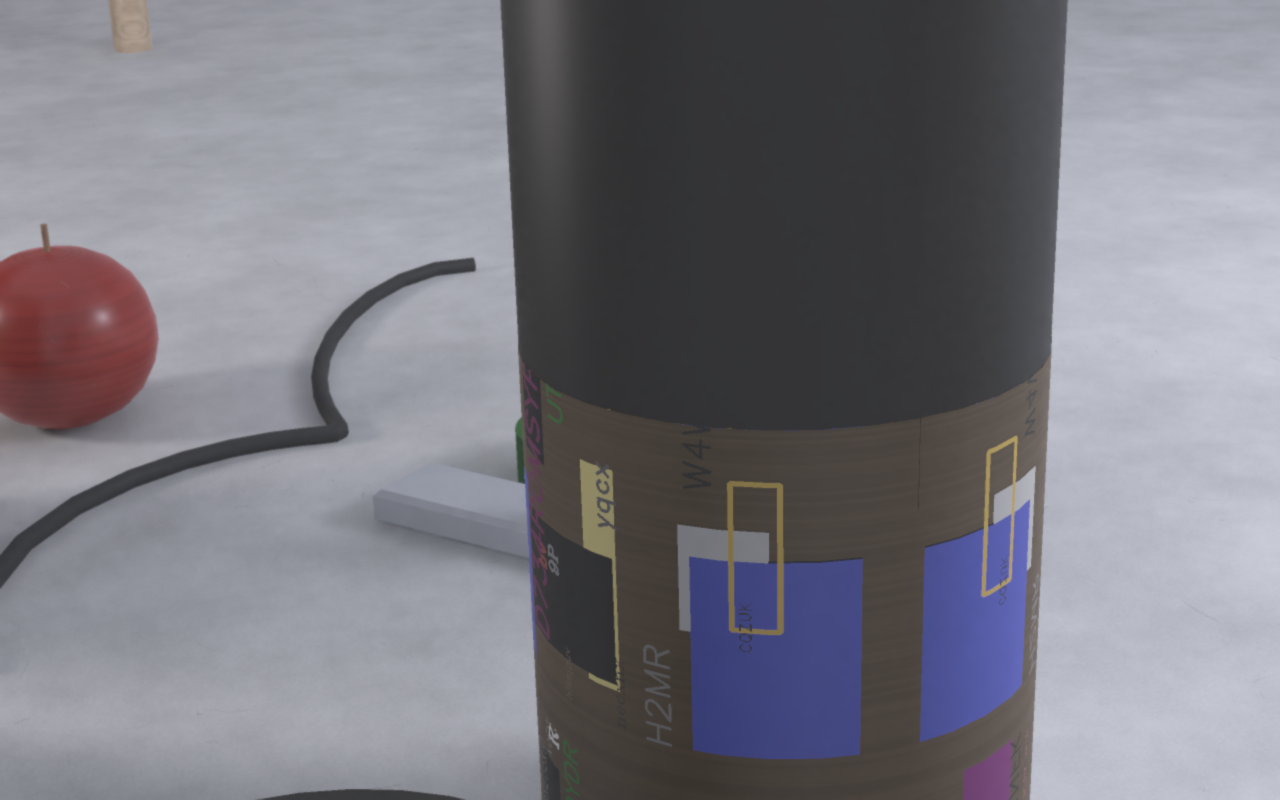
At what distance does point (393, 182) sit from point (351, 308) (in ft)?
0.798

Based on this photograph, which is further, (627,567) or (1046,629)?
(1046,629)

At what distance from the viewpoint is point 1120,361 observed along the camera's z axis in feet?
2.516

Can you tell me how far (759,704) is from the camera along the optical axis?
0.994ft

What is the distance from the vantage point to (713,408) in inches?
11.32

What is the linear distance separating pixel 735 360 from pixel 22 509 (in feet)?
1.438

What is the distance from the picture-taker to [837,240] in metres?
0.277

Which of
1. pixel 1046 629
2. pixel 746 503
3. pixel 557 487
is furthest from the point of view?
pixel 1046 629

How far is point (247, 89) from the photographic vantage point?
1316mm

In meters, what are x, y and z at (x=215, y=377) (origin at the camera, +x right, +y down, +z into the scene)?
(-0.168, -0.009, 0.779)

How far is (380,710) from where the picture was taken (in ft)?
1.726

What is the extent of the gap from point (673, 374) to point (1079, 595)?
0.322 meters

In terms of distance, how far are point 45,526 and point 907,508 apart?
41.1 centimetres

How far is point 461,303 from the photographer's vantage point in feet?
2.823

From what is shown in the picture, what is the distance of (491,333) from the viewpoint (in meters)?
0.821

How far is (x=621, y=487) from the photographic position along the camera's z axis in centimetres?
30.0

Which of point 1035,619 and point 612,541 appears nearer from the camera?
point 612,541

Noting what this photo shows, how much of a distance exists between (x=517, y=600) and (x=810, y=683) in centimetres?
29.2

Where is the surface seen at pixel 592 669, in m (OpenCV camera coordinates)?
(-0.008, 0.043, 0.317)

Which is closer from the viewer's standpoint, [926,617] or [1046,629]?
[926,617]

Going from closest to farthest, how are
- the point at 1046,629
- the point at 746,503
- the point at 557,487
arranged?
the point at 746,503
the point at 557,487
the point at 1046,629

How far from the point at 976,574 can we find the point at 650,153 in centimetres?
8.5

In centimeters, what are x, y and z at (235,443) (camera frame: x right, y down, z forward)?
(-14.3, 1.5, 69.6)
